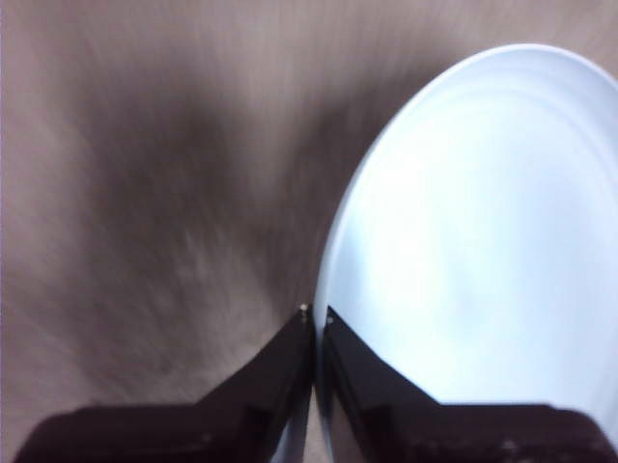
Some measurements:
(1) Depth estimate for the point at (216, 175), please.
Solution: 20.8 centimetres.
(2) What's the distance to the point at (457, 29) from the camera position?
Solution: 25.0 centimetres.
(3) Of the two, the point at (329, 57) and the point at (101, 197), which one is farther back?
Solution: The point at (329, 57).
